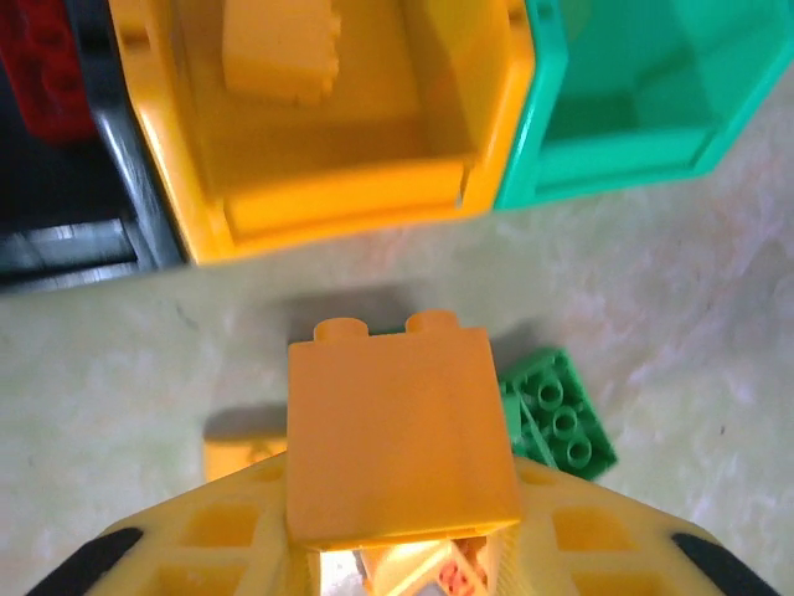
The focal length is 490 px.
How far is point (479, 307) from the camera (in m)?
0.239
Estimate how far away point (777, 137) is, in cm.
28.9
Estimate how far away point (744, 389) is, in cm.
28.2
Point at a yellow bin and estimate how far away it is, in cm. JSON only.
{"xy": [406, 143], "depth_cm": 22.4}
